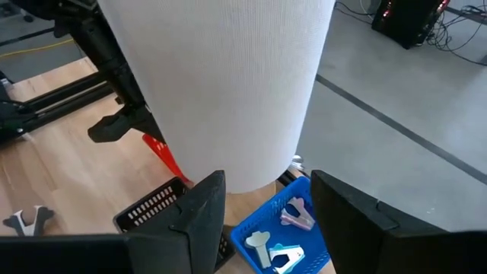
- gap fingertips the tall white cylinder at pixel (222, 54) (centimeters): 7
